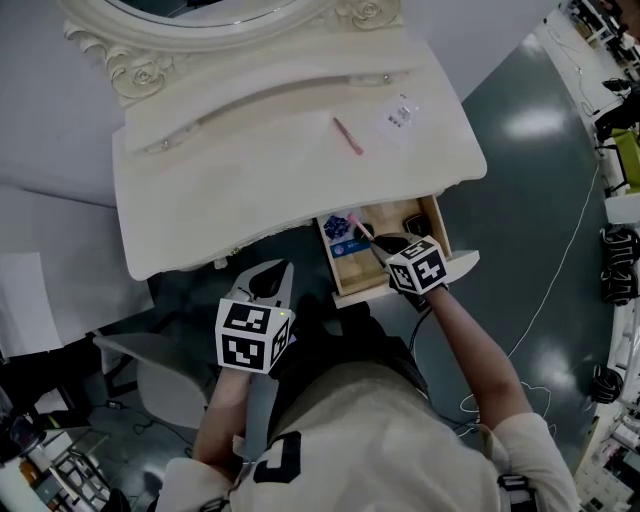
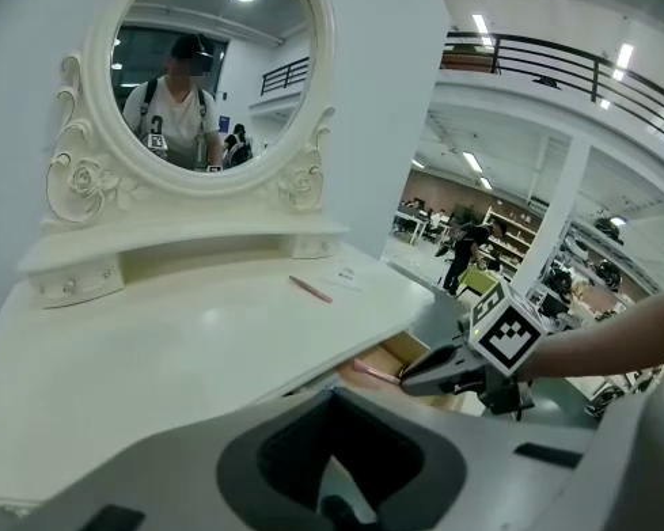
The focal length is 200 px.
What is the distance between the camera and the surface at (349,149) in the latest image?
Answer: 64.9 cm
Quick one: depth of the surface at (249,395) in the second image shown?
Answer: 19.6 cm
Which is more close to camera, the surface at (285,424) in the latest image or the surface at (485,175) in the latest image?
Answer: The surface at (285,424) in the latest image
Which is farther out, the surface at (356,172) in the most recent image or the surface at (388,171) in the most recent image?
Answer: The surface at (388,171) in the most recent image
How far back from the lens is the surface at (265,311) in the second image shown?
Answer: 33.4 cm
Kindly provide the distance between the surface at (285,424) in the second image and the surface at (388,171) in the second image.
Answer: 97.1 cm
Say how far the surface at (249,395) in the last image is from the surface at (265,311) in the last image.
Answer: 15.5 cm
